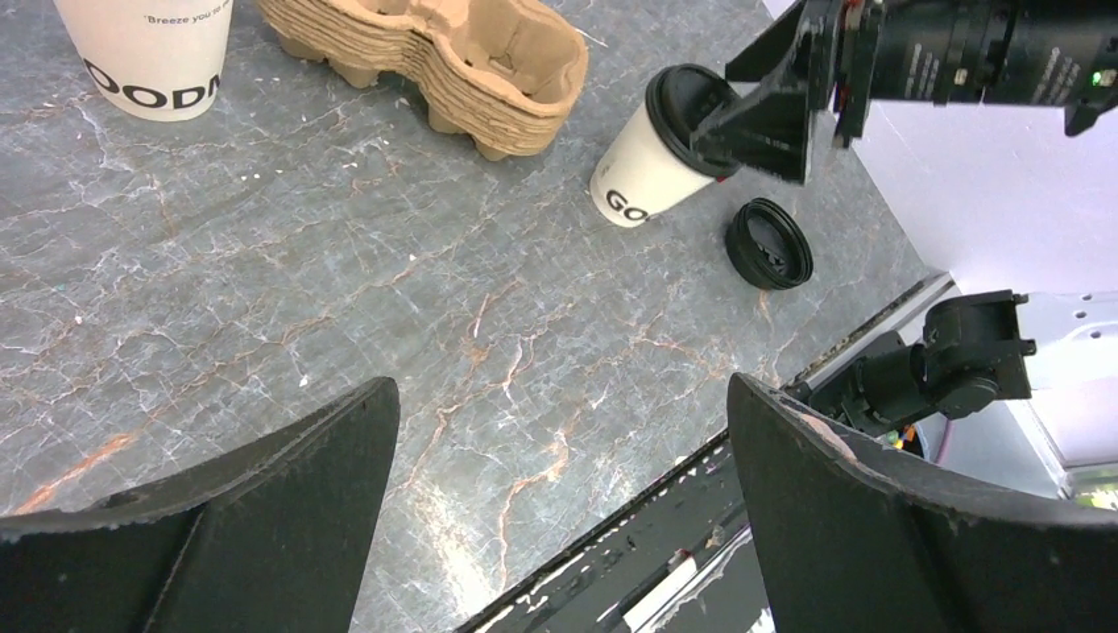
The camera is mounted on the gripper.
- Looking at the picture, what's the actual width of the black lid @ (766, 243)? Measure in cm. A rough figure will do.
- roughly 9 cm
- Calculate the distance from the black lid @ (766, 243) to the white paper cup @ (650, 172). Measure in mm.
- roughly 189 mm
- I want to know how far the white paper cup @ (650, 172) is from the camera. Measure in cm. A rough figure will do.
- roughly 42 cm
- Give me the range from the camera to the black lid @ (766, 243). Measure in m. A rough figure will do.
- roughly 0.55 m
